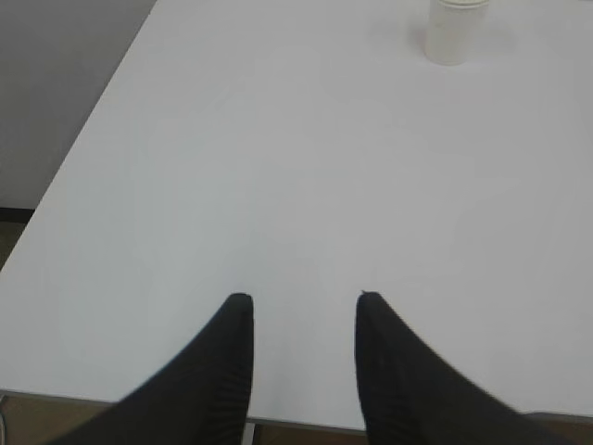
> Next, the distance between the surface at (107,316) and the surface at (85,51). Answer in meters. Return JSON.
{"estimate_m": 0.673}
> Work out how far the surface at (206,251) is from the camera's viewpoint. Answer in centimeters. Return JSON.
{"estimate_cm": 41.2}
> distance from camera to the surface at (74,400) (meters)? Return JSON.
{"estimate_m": 0.340}
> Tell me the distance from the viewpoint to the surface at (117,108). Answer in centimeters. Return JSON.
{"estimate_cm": 54.3}
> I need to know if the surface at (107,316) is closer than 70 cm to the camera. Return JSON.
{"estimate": true}
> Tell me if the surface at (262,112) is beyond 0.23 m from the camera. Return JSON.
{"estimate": true}
